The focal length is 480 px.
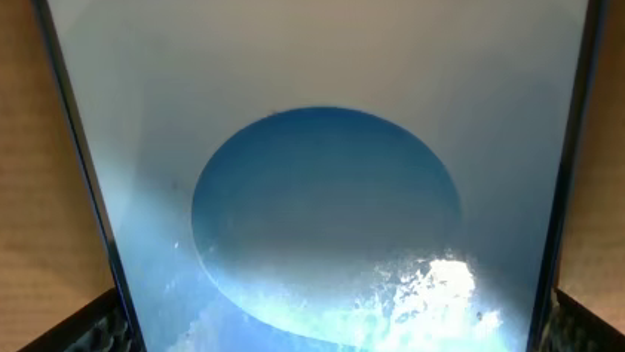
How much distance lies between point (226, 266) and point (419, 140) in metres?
0.038

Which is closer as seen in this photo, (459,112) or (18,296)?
(459,112)

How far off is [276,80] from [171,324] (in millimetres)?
50

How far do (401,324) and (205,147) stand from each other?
0.046 m

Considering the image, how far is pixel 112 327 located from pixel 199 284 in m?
0.021

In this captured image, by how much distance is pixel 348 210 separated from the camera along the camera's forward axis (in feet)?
0.250

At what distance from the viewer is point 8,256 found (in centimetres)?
9.7

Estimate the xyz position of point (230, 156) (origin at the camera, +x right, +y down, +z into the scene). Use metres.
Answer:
(-0.012, -0.003, 0.073)

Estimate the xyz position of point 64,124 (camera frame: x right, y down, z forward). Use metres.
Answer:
(-0.041, -0.009, 0.082)

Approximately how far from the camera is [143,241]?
0.268 ft

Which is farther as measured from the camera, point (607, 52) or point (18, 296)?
point (18, 296)

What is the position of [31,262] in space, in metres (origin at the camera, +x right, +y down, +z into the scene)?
(-0.054, 0.017, 0.098)

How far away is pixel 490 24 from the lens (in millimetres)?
62

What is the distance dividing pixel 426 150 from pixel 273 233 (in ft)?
0.091

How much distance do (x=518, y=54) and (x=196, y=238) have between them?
0.186 feet

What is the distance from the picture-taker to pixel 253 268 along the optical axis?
0.082 m

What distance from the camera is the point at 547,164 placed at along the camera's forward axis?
0.231ft

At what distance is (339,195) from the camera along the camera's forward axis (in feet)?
0.246

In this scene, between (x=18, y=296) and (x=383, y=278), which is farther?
(x=18, y=296)

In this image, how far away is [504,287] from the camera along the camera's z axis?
0.266 ft

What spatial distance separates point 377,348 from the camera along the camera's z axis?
88mm
